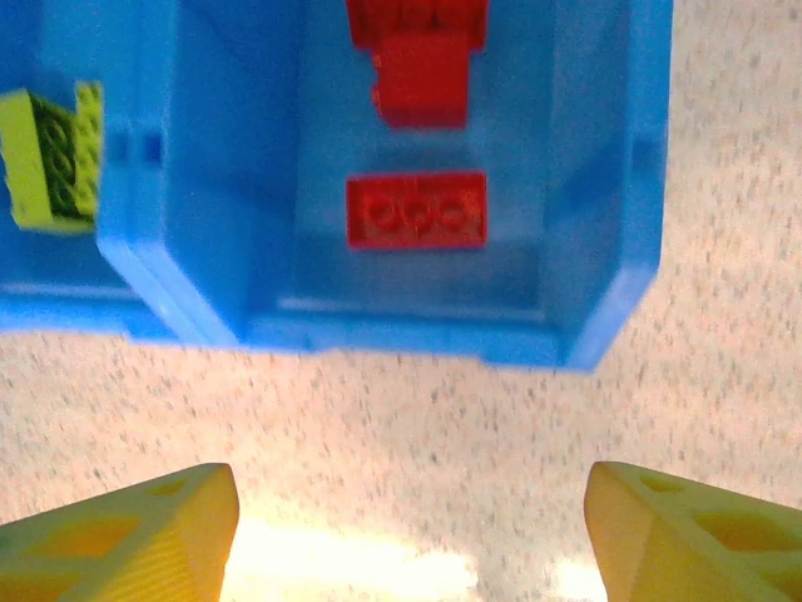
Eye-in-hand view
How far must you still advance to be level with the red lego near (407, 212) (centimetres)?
About 15.1 centimetres.
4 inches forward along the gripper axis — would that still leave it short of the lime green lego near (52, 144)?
yes
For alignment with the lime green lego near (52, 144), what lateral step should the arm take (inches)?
7.0 inches left, roughly.
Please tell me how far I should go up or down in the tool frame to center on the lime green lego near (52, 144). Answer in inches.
The gripper should go 1.5 inches up.
